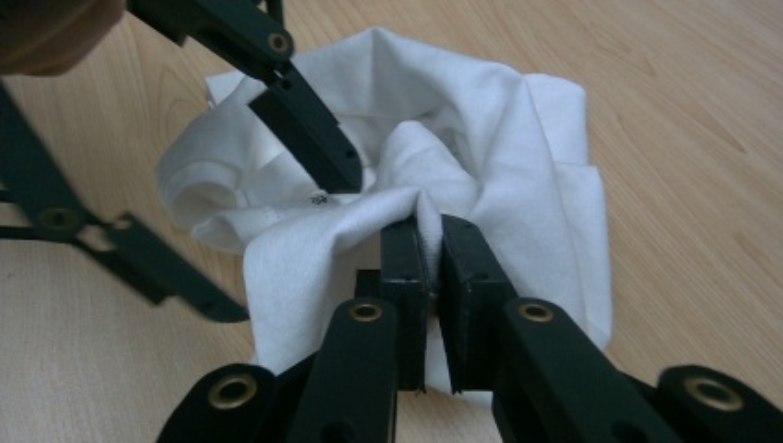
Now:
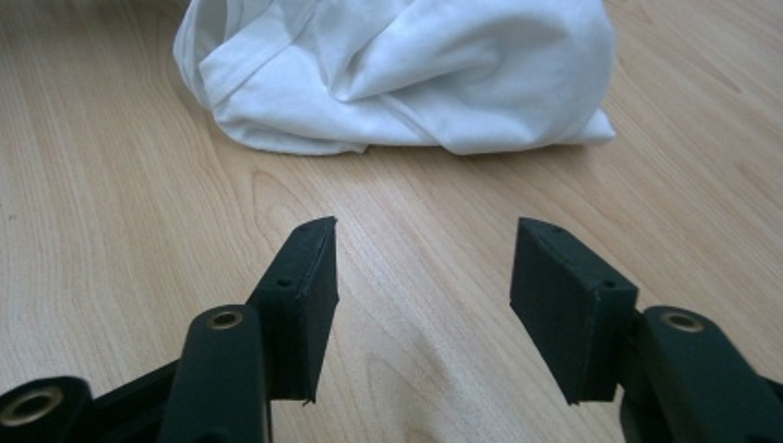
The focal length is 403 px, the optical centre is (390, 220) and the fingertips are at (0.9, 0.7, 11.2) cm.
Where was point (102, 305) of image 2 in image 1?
[83, 367]
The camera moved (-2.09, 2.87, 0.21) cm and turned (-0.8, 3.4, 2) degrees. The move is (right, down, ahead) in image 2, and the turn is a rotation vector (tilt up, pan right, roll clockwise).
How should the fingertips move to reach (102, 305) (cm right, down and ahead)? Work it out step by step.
Same point in image 1: (83, 367)
Lens distortion: small
Without the rotation = (83, 367) rotated by (0.8, -3.4, -2) degrees = (51, 379)
Parallax in y = 379 - 305 = 74 px
Pixels from centre = 379 - 220 = 159 px
Depth = (focal length * move down - pixels from centre * move ahead) / parallax = (403 * 2.87 - 159 * 0.21) / 74 = (1156.61 - 33.39) / 74 = 1123.22 / 74 = 15.2 cm
Right of the camera: about -11.0 cm
Down from the camera: about 3.3 cm
Offset = (right, down, depth) - fingertips = (-11.0, 3.3, 15.2) - (0.9, 0.7, 11.2) = (-11.9, 2.6, 4.0) cm
Between the fingers? no
